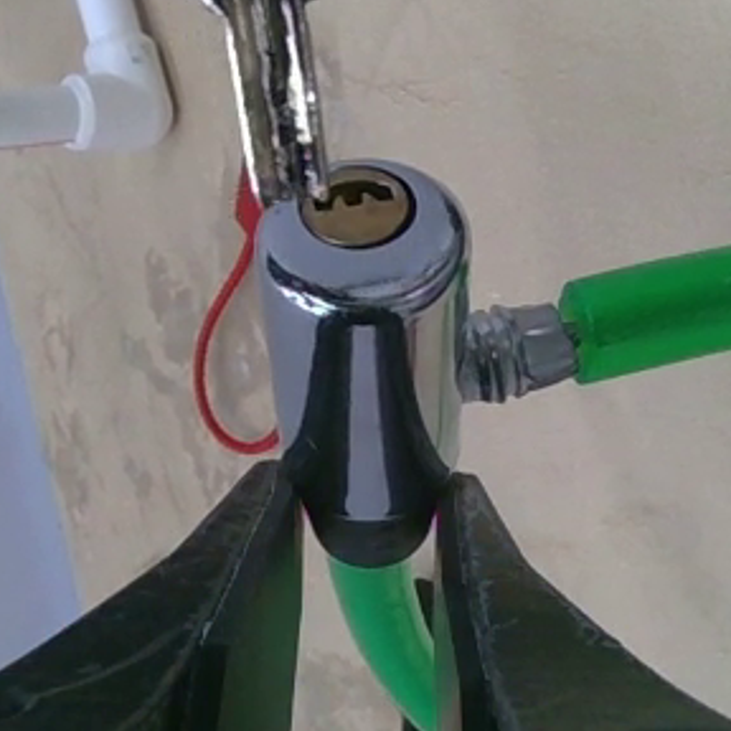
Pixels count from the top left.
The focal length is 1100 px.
Input: Width across the lock cylinder at 361,250, please. [cm]
Output: 1.9 centimetres
